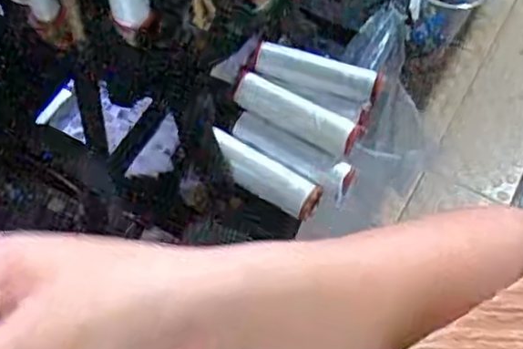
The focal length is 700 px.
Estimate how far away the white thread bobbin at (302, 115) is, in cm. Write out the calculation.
Edge pixels: (237, 86), (352, 143)
True size ~ 15.4 cm
Apparent size = sqrt((352 - 237)**2 + (143 - 86)**2) = 128 px
Depth = focal length * true size / apparent size = 700 * 15.4 / 128 = 84.2 cm
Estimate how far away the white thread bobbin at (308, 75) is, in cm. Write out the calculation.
Edge pixels: (255, 56), (374, 90)
True size ~ 15.1 cm
Apparent size = sqrt((374 - 255)**2 + (90 - 56)**2) = 124 px
Depth = focal length * true size / apparent size = 700 * 15.1 / 124 = 85.2 cm
